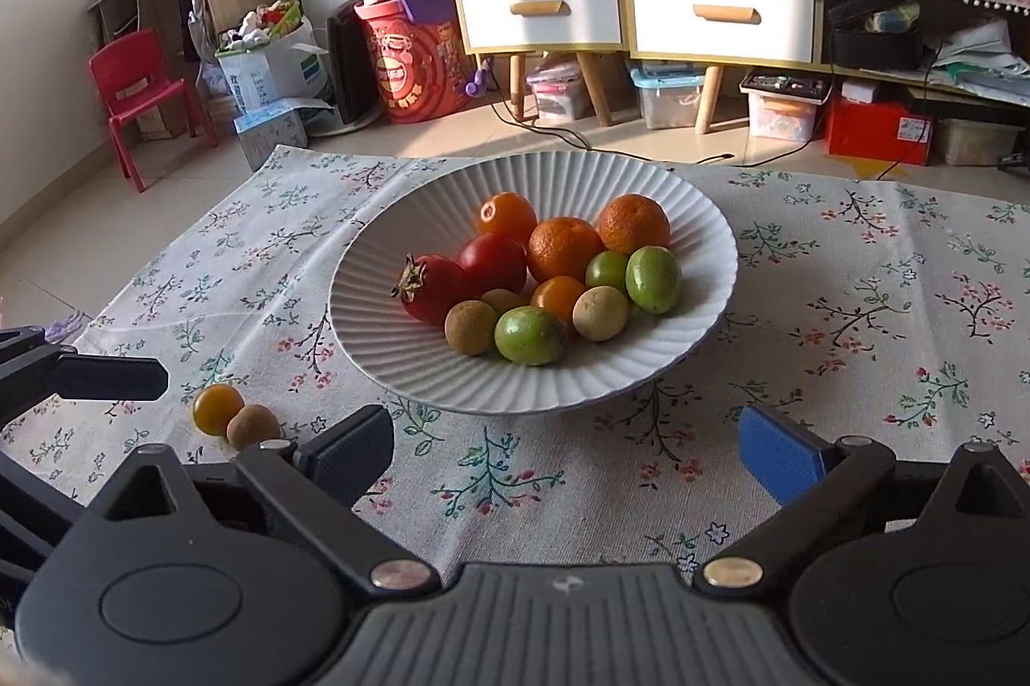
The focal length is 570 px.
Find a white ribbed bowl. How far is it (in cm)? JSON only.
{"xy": [399, 353], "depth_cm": 24.6}
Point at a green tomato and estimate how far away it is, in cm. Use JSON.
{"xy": [651, 274], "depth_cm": 24.7}
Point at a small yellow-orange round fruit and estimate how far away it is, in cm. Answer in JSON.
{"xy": [219, 401], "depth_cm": 25.1}
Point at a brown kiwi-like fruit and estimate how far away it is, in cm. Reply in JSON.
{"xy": [252, 425], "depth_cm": 23.6}
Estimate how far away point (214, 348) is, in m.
0.31
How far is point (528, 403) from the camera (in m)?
0.21
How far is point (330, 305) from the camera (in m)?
0.26
